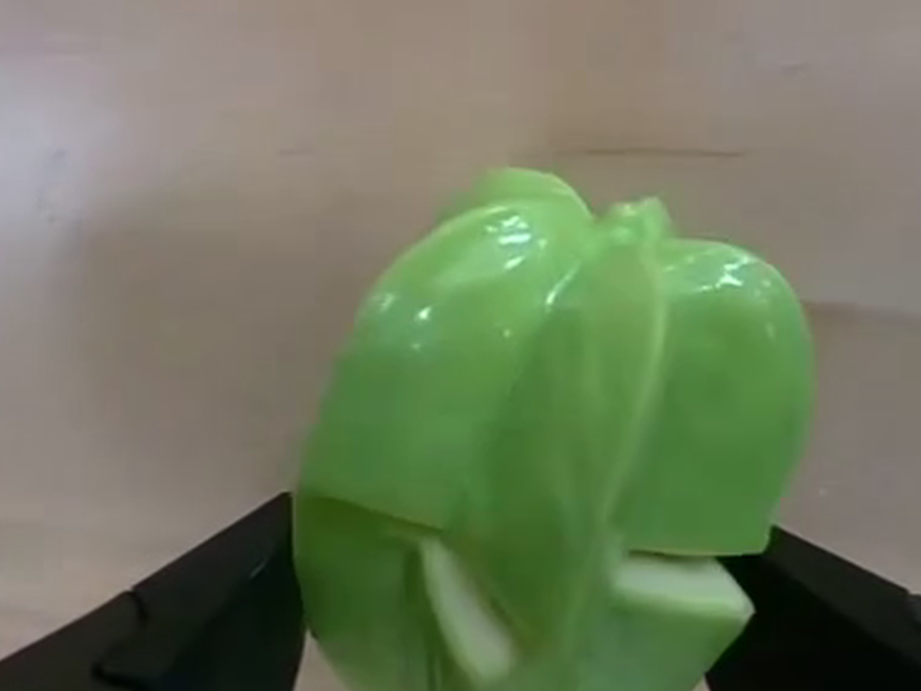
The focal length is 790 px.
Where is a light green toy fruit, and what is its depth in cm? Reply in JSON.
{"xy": [558, 440], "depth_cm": 7.8}
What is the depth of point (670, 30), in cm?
9.3
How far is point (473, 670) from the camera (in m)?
0.080
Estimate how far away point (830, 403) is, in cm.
11.1
